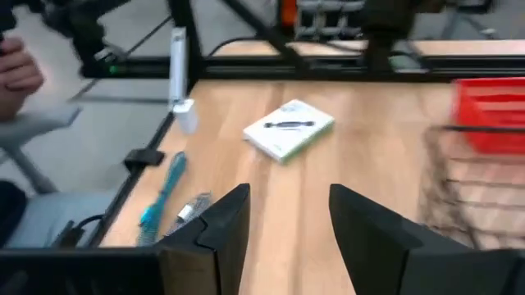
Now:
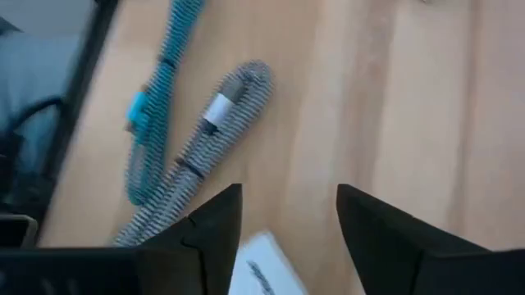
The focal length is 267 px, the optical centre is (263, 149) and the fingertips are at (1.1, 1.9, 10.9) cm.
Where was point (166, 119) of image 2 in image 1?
[160, 218]
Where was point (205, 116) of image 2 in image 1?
[178, 214]
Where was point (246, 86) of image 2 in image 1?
[200, 202]
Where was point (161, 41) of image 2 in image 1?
[161, 185]
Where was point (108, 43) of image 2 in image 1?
[134, 188]
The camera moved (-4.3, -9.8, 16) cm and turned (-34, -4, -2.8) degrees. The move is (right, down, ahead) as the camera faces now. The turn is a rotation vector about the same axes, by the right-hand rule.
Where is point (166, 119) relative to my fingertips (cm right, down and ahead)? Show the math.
Match in image 1: (160, 218)
Lens distortion: small
Without the rotation = (160, 218) rotated by (34, 4, 2.8) degrees = (179, 50)
Parallax in y = 50 - 119 = -69 px
Pixels from centre = 50 - 149 = -99 px
Depth = (focal length · move down - pixels from centre · move ahead) / parallax = (267 · (-9.8) - (-99) · 16) / (-69) = (-2616.6 - (-1584)) / (-69) = -1032.6 / (-69) = 15.0 cm
Right of the camera = (x - centre x) · depth / focal length = (166 - 263) · 15.0 / 267 = -5.4 cm
Down from the camera = (y - centre y) · depth / focal length = (119 - 149) · 15.0 / 267 = -1.7 cm
From the fingertips = (right, down, depth) - fingertips = (-5.4, -1.7, 15.0) - (1.1, 1.9, 10.9) = (-6.5, -3.6, 4.1) cm
Between the fingers? no
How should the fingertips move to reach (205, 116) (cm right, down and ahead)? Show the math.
Match in image 1: (178, 214)
Lens distortion: small
Without the rotation = (178, 214) rotated by (34, 4, 2.8) degrees = (197, 46)
Parallax in y = 46 - 116 = -70 px
Pixels from centre = 46 - 149 = -103 px
Depth = (focal length · move down - pixels from centre · move ahead) / parallax = (267 · (-9.8) - (-103) · 16) / (-70) = (-2616.6 - (-1648)) / (-70) = -968.6 / (-70) = 13.8 cm
Right of the camera = (x - centre x) · depth / focal length = (205 - 263) · 13.8 / 267 = -3.0 cm
Down from the camera = (y - centre y) · depth / focal length = (116 - 149) · 13.8 / 267 = -1.7 cm
From the fingertips = (right, down, depth) - fingertips = (-3.0, -1.7, 13.8) - (1.1, 1.9, 10.9) = (-4.1, -3.6, 2.9) cm
Between the fingers? no
